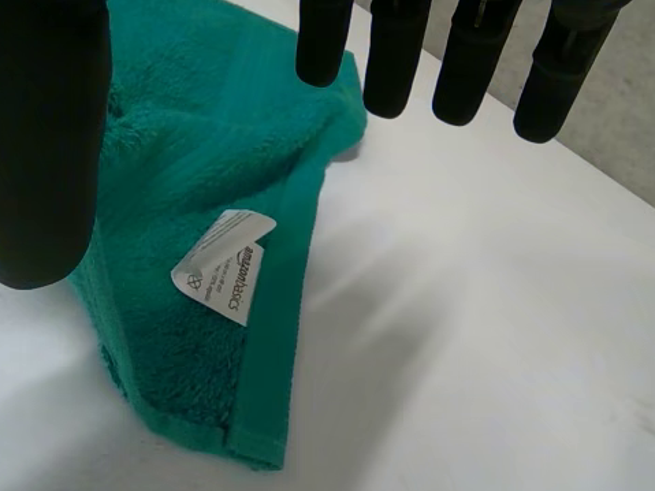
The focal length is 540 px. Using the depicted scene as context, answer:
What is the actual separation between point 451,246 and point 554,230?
12.8 centimetres

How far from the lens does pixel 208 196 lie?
0.225 meters

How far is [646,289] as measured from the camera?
0.379 m

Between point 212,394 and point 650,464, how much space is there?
19.6cm

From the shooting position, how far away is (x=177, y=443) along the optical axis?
0.489 ft

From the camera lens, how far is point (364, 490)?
0.546 feet

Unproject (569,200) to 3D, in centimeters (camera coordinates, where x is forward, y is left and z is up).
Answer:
(45.2, -20.1, 3.7)

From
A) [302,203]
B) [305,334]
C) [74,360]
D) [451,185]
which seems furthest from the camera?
[451,185]

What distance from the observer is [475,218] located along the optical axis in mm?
344

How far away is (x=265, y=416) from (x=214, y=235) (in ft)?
0.207

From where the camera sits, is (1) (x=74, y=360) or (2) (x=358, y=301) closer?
(1) (x=74, y=360)

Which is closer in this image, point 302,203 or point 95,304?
point 95,304

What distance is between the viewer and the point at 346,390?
0.192m

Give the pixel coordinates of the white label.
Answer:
(223, 264)

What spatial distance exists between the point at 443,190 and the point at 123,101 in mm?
202

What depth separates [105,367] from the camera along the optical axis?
0.156m

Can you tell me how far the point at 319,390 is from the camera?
7.36 inches

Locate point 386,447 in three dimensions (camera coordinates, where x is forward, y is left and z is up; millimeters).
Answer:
(182, -20, -69)
